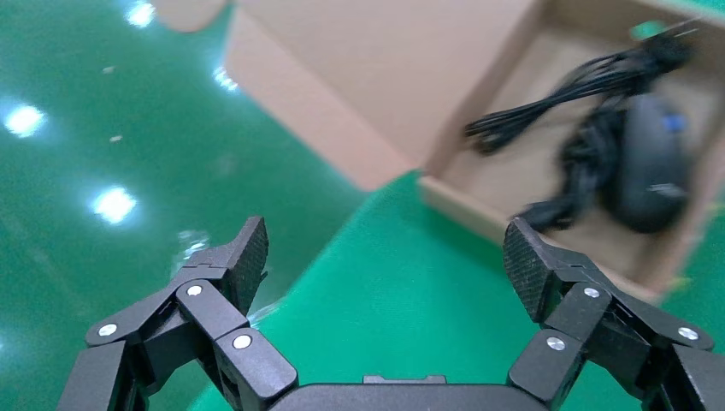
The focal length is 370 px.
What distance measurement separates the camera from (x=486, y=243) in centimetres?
30.8

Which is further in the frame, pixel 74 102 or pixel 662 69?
pixel 74 102

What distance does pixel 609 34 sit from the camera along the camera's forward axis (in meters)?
0.314

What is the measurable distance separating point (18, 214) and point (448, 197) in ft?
1.552

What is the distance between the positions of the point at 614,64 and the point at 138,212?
1.541 ft

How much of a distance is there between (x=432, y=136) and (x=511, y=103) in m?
0.099

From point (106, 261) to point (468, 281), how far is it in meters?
0.362

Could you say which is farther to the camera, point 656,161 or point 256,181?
point 256,181

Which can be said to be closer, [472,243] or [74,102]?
[472,243]

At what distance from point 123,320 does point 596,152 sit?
1.007 ft

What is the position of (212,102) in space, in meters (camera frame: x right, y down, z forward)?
(-0.172, -0.123, 0.422)

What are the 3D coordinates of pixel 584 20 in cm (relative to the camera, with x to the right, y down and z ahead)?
(19.0, -16.3, 31.8)

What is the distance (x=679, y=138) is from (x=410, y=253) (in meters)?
0.210

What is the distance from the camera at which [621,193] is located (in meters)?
0.266

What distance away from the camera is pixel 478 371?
276 millimetres

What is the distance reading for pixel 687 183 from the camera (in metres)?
0.254

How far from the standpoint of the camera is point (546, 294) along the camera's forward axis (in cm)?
12.1

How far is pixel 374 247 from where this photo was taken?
327mm

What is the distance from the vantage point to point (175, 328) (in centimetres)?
9.6

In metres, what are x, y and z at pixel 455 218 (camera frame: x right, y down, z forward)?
(0.078, 0.007, 0.315)

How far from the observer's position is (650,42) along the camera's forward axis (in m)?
0.293
